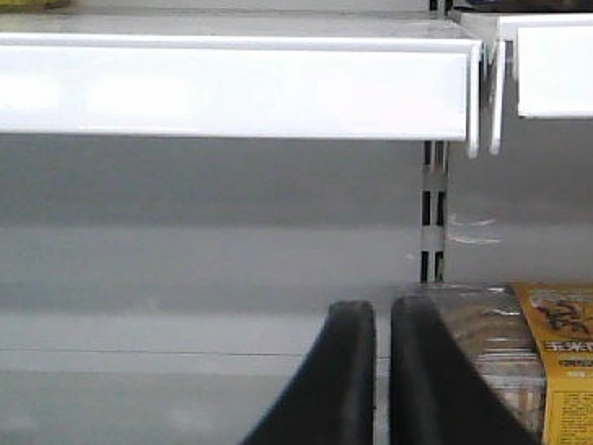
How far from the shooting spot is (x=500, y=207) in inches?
24.42

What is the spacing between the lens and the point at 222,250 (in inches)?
25.95

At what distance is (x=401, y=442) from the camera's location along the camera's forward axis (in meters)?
0.097

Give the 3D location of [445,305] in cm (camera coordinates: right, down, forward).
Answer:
(11.0, 6.2, 59.3)

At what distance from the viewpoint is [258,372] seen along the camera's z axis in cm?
68.1

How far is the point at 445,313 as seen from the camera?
580 mm

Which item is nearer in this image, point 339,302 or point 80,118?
point 80,118

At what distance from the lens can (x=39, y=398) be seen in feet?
2.181

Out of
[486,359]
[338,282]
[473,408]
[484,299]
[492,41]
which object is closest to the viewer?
[473,408]

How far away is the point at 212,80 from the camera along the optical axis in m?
0.260

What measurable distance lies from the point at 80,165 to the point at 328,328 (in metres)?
0.578

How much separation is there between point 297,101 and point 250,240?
40.2 centimetres

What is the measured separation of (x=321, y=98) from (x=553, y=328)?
0.336m

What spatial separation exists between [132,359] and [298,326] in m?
0.140

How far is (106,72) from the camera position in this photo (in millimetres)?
264

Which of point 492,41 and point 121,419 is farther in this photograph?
point 121,419

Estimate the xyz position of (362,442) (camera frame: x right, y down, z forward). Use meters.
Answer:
(0.007, 0.022, 0.083)

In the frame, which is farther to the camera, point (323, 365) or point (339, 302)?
point (339, 302)

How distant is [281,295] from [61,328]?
183 millimetres

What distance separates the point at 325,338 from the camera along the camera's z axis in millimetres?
104

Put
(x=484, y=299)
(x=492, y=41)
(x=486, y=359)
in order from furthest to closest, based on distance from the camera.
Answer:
(x=484, y=299)
(x=486, y=359)
(x=492, y=41)

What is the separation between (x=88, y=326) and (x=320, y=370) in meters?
0.622

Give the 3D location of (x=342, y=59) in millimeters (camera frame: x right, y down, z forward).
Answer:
(15, -52, 255)
